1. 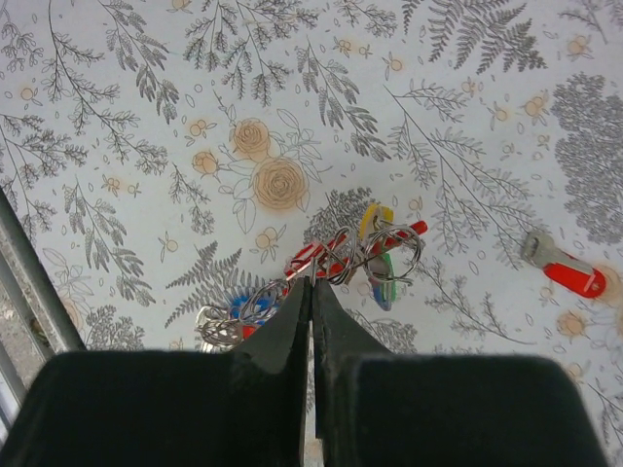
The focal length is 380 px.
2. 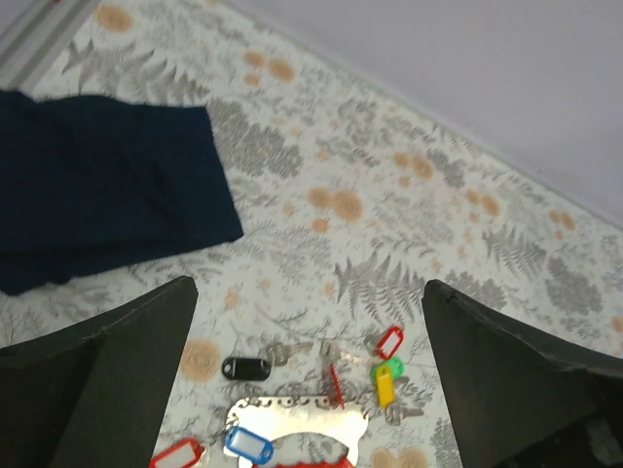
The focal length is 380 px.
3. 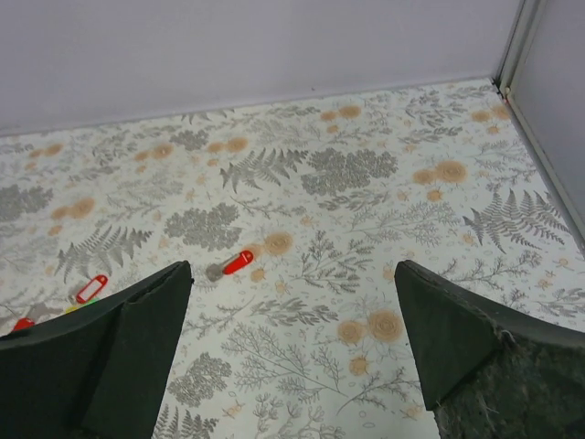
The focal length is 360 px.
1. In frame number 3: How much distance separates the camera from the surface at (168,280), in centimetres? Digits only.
12.3
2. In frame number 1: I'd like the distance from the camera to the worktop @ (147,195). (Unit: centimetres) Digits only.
28.0
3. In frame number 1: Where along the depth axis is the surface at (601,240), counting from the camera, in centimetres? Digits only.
28.2
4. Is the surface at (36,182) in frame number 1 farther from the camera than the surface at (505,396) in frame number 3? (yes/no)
yes
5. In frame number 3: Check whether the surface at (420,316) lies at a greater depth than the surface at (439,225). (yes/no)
no
